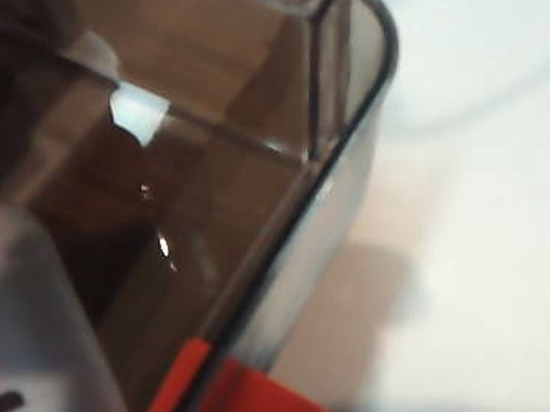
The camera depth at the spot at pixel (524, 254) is 237 mm.
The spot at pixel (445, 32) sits 288 mm from the camera.
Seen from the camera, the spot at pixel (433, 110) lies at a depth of 269 mm.
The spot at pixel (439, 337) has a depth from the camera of 224 mm.
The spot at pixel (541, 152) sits 257 mm from the camera.
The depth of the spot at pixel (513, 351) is 221 mm.
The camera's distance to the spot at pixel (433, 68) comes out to 279 mm.
